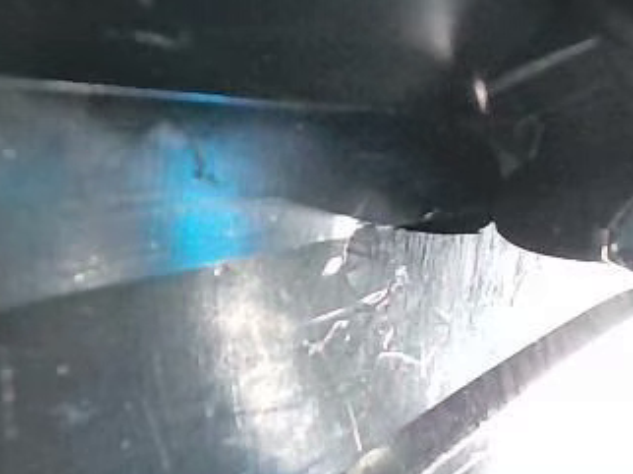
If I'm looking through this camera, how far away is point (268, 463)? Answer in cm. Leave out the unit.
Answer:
6.3
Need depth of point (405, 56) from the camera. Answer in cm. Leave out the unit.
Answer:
8.1
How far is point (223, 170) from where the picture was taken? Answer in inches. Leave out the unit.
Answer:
2.4
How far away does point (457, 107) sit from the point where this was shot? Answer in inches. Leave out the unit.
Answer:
3.5
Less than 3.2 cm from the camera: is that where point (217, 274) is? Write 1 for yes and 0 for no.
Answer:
0
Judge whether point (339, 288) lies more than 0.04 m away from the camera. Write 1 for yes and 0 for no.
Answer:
1
